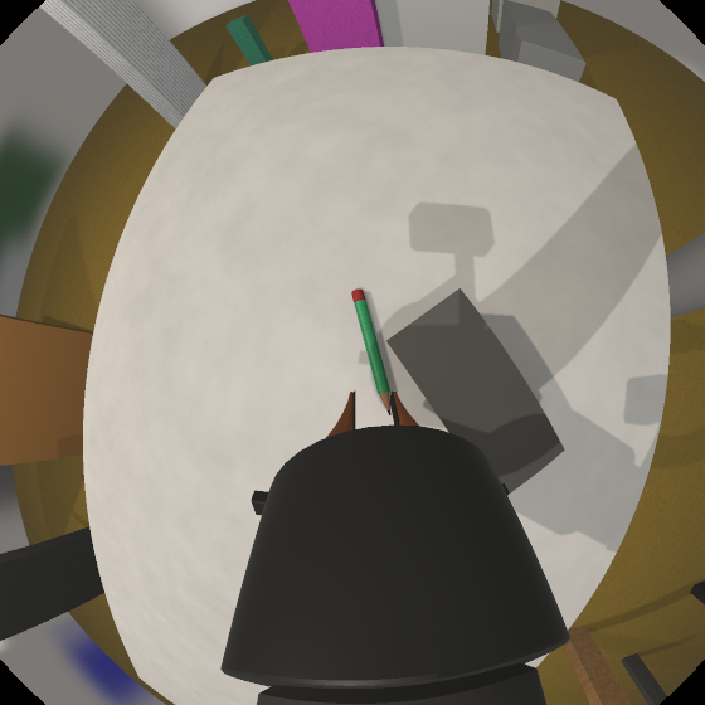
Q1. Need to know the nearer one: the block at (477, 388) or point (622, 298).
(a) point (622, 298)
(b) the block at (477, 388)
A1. b

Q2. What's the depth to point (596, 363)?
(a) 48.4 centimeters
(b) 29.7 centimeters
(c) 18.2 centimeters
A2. c

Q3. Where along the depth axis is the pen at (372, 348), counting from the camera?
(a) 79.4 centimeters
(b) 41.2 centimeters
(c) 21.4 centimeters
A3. c

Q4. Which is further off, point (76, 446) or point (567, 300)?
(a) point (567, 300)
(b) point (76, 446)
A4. b

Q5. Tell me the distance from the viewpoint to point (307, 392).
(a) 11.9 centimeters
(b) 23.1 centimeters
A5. b

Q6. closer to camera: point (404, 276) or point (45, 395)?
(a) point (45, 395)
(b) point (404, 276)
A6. b

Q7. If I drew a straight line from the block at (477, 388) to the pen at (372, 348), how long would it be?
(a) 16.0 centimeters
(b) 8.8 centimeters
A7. b

